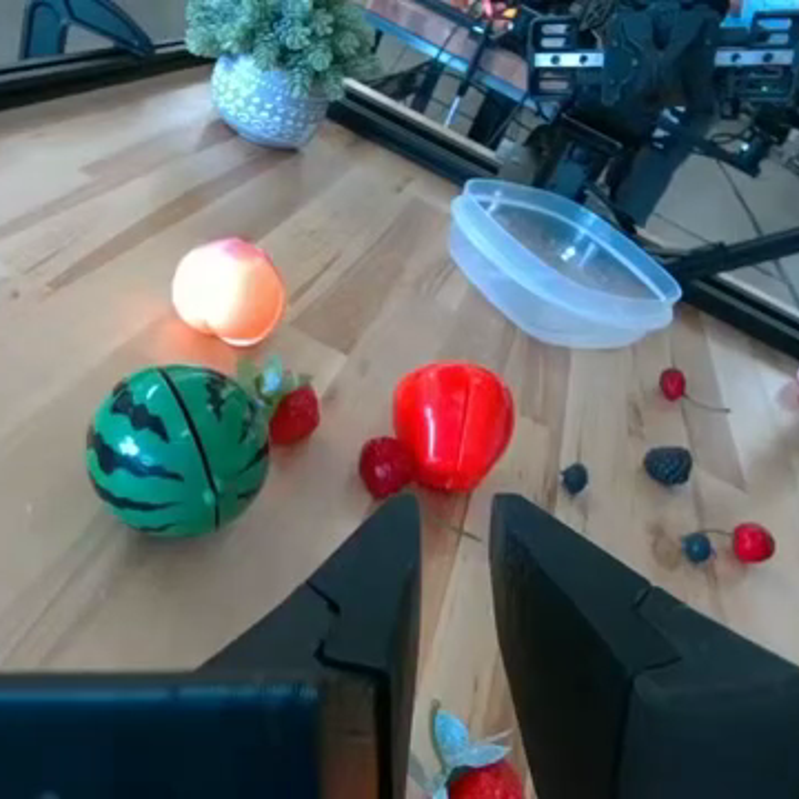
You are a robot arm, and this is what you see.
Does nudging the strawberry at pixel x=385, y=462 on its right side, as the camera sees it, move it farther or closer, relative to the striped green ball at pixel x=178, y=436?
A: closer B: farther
A: closer
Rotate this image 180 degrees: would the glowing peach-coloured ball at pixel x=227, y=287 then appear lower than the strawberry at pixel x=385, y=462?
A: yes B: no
A: yes
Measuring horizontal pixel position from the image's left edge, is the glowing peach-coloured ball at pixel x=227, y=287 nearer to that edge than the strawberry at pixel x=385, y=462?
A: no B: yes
B: yes
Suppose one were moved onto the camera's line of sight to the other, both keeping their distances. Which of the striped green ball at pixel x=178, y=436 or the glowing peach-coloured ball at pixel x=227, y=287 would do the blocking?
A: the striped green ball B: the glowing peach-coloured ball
A: the striped green ball
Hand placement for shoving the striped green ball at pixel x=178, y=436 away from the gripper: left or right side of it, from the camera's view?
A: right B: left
A: right
